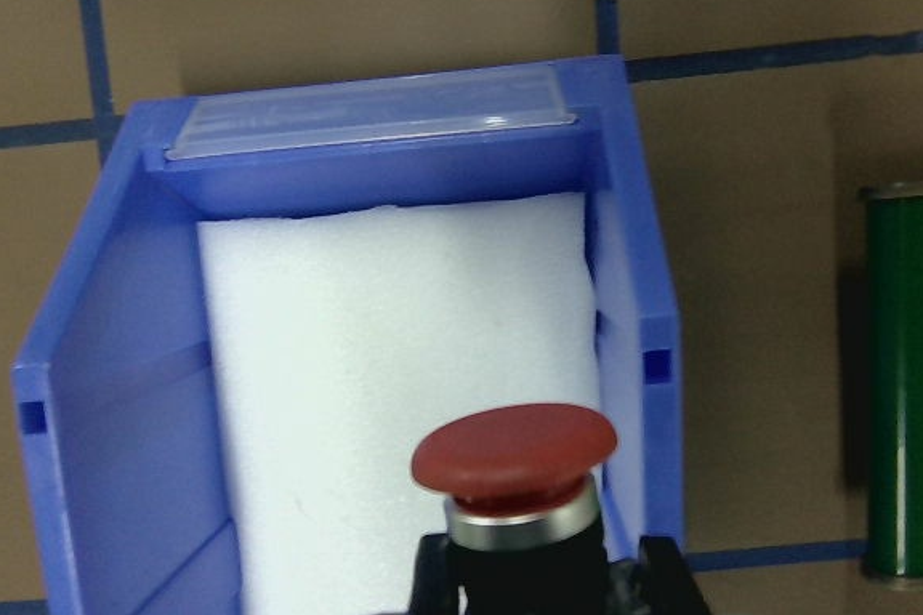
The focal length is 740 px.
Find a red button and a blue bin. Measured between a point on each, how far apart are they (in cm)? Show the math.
Red button: pixel (516, 460), depth ≈ 14.2 cm
Blue bin: pixel (114, 385), depth ≈ 26.1 cm
Difference across the image ≈ 13.9 cm
Depth difference = 26.1 - 14.2 = 11.9 cm
Distance = √(difference across the image² + depth difference²) = √(13.9² + 11.9²) = 18.3 cm
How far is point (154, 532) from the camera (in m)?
0.279
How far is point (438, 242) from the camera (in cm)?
32.6
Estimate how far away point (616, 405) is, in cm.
27.8
